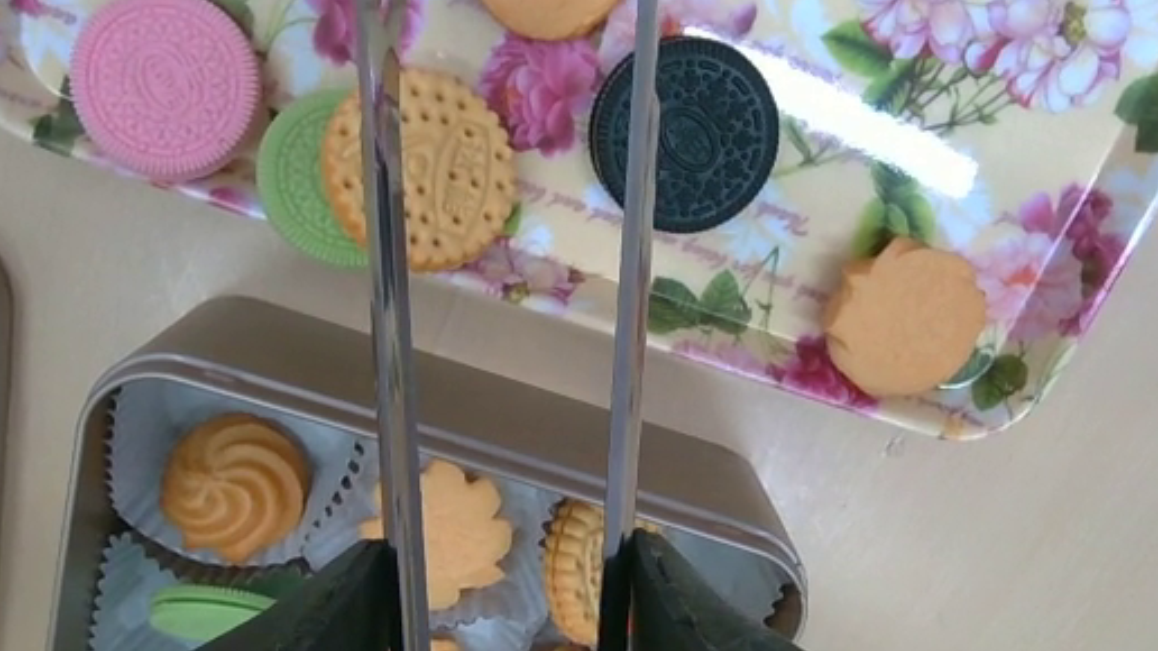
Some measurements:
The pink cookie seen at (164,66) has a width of 4.5 centimeters.
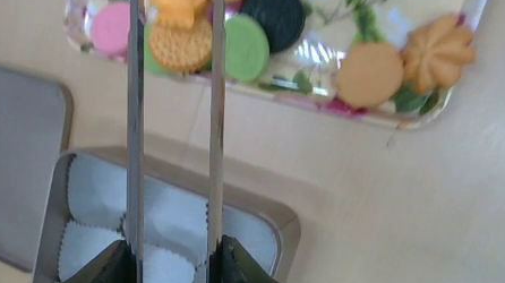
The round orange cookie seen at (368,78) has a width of 3.8 centimeters.
